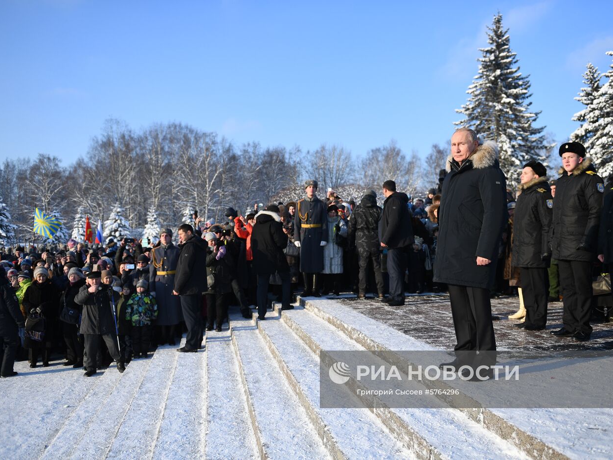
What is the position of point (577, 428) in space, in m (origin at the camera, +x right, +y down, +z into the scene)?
(1.47, 1.08, 2.61)

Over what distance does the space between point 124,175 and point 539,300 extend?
5164 cm

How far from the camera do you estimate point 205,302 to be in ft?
32.9

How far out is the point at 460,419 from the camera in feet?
10.5

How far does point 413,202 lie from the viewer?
1241 cm

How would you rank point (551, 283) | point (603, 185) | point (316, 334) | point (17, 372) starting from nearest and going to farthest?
point (603, 185) → point (316, 334) → point (551, 283) → point (17, 372)

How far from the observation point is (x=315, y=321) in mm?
7198

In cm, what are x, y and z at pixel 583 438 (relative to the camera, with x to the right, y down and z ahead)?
(144, 108, 249)

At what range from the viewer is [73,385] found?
27.5 ft

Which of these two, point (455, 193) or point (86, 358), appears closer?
point (455, 193)

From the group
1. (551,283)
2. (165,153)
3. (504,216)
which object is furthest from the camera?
(165,153)

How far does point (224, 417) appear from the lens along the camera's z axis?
4.62m

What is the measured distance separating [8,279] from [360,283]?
24.1 ft

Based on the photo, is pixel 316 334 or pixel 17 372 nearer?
pixel 316 334

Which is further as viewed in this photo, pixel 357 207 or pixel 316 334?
pixel 357 207

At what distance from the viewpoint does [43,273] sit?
32.7 ft

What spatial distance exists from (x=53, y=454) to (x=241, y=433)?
87.0 inches

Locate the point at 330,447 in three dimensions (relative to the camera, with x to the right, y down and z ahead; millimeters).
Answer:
(169, 1498, 3360)

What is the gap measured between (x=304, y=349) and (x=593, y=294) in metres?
3.55

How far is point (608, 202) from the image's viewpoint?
4836 mm

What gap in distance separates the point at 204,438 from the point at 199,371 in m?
2.57

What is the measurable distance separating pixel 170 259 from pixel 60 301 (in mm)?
2311

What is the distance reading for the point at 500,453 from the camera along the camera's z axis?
8.80 ft
